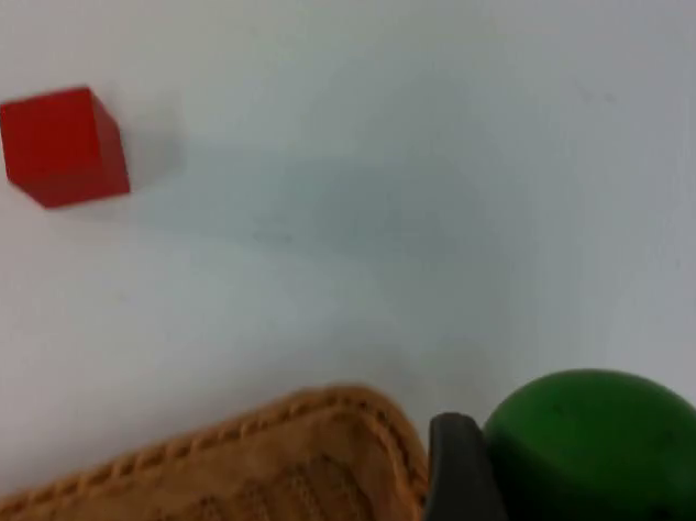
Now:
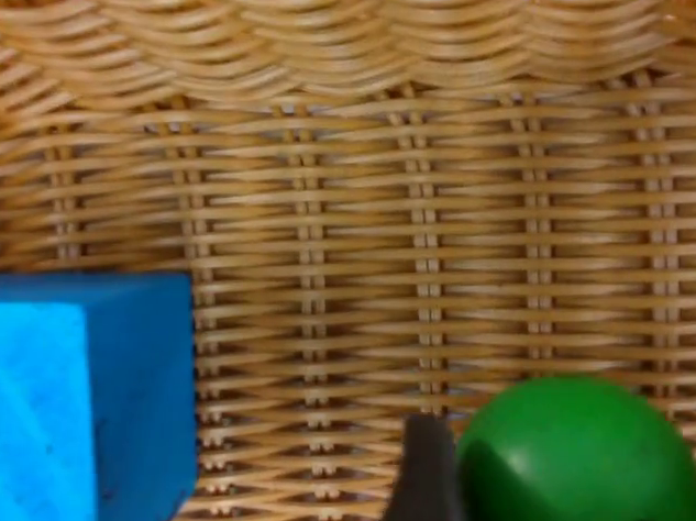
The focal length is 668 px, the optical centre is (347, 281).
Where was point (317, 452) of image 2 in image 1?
out of view
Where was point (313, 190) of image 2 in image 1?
out of view
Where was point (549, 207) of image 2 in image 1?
out of view
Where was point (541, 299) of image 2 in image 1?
out of view
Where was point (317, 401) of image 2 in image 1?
out of view
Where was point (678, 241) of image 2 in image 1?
out of view
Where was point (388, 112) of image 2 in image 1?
out of view
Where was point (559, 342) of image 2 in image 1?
out of view
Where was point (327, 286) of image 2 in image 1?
out of view
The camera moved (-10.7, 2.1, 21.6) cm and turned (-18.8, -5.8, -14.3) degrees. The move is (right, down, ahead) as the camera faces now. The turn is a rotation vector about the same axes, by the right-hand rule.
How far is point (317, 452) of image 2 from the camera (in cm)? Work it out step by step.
In image 1: out of view, so can't triangulate
Depth ≈ 16.0 cm
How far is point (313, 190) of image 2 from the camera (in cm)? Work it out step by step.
In image 1: out of view, so can't triangulate
Depth ≈ 15.3 cm
